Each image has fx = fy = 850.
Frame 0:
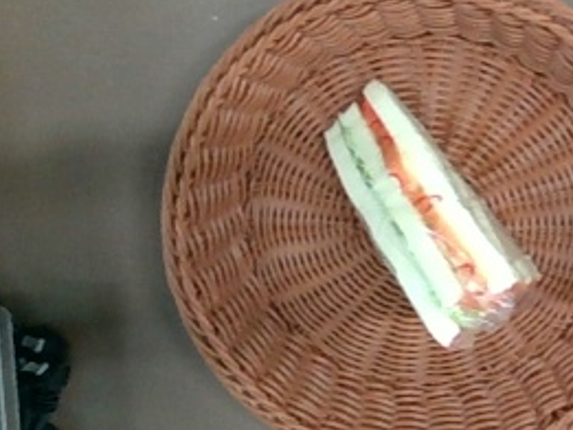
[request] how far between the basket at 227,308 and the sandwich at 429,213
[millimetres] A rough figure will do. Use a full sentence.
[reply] The direct distance between the basket at 227,308 and the sandwich at 429,213 works out to 154 millimetres.
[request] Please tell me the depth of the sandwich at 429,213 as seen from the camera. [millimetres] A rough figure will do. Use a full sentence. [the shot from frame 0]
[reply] The depth of the sandwich at 429,213 is 418 millimetres.
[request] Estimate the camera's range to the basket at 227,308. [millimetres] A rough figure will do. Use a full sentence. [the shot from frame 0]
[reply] The basket at 227,308 lies at roughly 517 millimetres from the camera.
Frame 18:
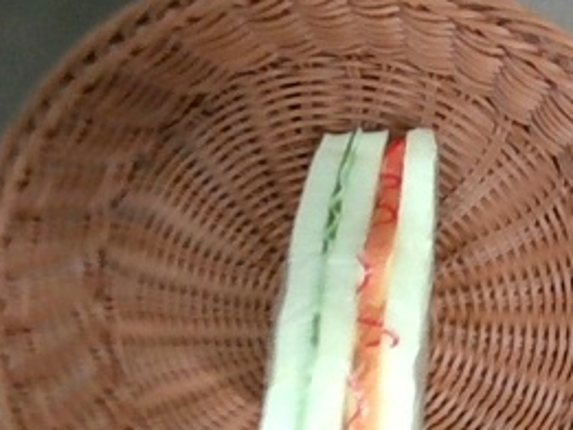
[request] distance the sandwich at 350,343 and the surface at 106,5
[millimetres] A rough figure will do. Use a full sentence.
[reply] A straight line from the sandwich at 350,343 to the surface at 106,5 would be 188 millimetres long.
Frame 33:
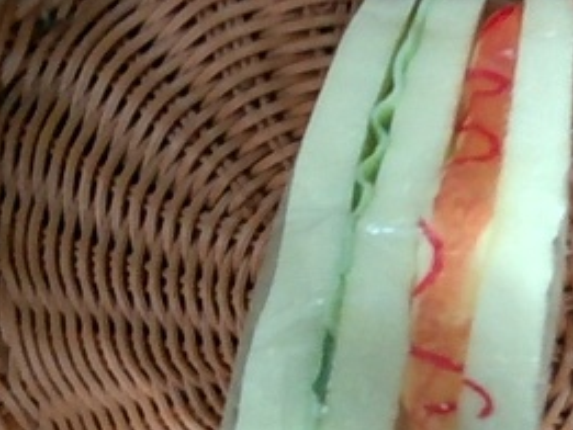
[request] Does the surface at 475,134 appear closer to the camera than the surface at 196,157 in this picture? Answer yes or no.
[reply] Yes
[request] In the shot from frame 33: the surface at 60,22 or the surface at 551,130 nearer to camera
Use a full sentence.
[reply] When the surface at 60,22 and the surface at 551,130 are compared by distance to the camera, the closer is the surface at 551,130.
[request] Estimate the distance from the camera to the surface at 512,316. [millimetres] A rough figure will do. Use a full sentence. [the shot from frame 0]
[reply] Seen from the camera, the surface at 512,316 lies at a depth of 503 millimetres.
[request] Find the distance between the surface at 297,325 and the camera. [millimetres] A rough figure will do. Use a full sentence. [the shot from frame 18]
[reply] Measured from the camera, the surface at 297,325 is 294 millimetres away.
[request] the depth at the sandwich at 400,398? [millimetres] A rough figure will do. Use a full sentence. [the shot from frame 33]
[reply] The z-distance from the camera to the sandwich at 400,398 is 135 millimetres.
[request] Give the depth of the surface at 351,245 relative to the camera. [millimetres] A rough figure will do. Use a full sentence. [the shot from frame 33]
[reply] Relative to the camera, the surface at 351,245 sits at a depth of 149 millimetres.
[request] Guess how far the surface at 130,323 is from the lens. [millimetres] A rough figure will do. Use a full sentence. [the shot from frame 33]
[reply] Judging by eye, the surface at 130,323 is 240 millimetres from the camera.
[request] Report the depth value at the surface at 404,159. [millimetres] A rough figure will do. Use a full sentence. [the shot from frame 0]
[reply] The z-distance from the camera to the surface at 404,159 is 436 millimetres.
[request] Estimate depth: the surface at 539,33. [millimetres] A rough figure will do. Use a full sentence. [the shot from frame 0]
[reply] Judging by eye, the surface at 539,33 is 433 millimetres from the camera.
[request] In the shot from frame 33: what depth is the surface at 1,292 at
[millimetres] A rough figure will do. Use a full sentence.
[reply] The distance between the lens and the surface at 1,292 is 247 millimetres.
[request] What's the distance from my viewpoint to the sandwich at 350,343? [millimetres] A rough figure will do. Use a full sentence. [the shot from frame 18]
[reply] The sandwich at 350,343 is at a depth of 285 millimetres.
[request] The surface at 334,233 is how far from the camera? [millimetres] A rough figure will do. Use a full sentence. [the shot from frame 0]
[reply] Relative to the camera, the surface at 334,233 sits at a depth of 515 millimetres.
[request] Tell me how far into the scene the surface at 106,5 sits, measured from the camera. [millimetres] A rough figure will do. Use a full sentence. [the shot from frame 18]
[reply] The distance from the camera to the surface at 106,5 is 378 millimetres.
